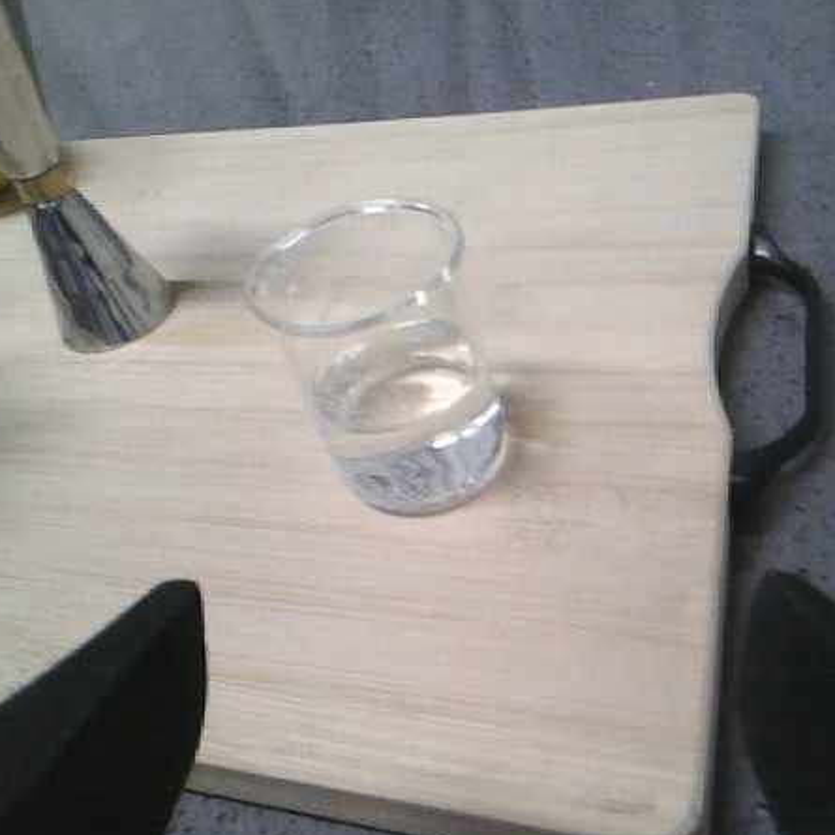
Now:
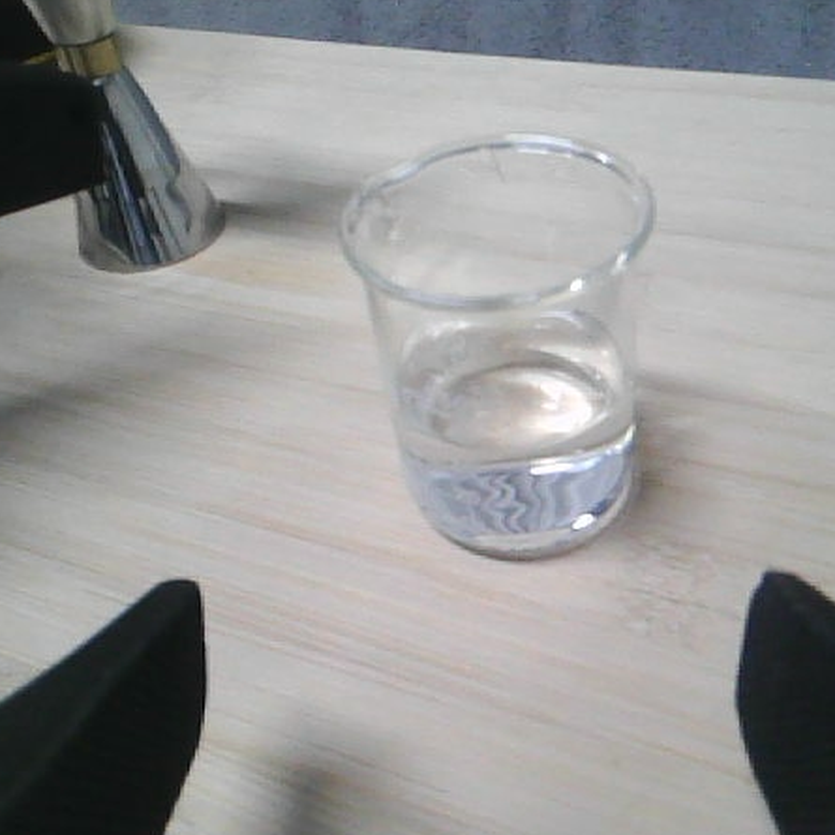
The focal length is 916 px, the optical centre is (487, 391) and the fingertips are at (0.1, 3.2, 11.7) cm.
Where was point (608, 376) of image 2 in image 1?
[470, 364]
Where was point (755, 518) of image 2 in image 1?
[599, 455]
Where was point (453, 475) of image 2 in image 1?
[371, 462]
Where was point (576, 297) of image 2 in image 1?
[424, 309]
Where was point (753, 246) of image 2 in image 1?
[597, 249]
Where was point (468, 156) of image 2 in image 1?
[334, 222]
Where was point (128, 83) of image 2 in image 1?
[77, 200]
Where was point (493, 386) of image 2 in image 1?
[394, 388]
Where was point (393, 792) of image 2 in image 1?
[352, 683]
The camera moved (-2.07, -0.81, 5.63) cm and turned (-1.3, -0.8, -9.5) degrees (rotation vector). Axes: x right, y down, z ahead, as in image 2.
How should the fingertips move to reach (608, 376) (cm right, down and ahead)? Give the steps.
In image 1: (470, 364)
Lens distortion: small
With the camera's turn undone = (470, 364) rotated by (1.3, 0.8, 9.5) degrees = (489, 342)
Shift in x = 489 - 608 = -119 px
Pixels from centre = 489 - 487 = 2 px
Depth = (focal length * move right - pixels from centre * move ahead) / shift = (916 * (-2.07) - 2 * 5.63) / (-119) = (-1896.12 - 11.26) / (-119) = -1907.38 / (-119) = 16.0 cm
Right of the camera = (x - centre x) * depth / focal length = (608 - 487) * 16.0 / 916 = 2.1 cm
Down from the camera = (y - centre y) * depth / focal length = (376 - 391) * 16.0 / 916 = -0.3 cm
Offset = (right, down, depth) - fingertips = (2.1, -0.3, 16.0) - (0.1, 3.2, 11.7) = (2.0, -3.5, 4.3) cm
Is that point where the fingertips would close? no
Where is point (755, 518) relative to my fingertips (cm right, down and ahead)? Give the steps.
In image 1: (599, 455)
Lens distortion: small
With the camera's turn undone = (599, 455) rotated by (1.3, 0.8, 9.5) degrees = (601, 453)
Shift in x = 601 - 755 = -154 px
Pixels from centre = 601 - 487 = 114 px
Depth = (focal length * move right - pixels from centre * move ahead) / shift = (916 * (-2.07) - 114 * 5.63) / (-154) = (-1896.12 - 641.82) / (-154) = -2537.94 / (-154) = 16.5 cm
Right of the camera = (x - centre x) * depth / focal length = (755 - 487) * 16.5 / 916 = 4.8 cm
Down from the camera = (y - centre y) * depth / focal length = (518 - 391) * 16.5 / 916 = 2.3 cm
Offset = (right, down, depth) - fingertips = (4.8, 2.3, 16.5) - (0.1, 3.2, 11.7) = (4.7, -0.9, 4.8) cm
Is that point where the fingertips would close? no
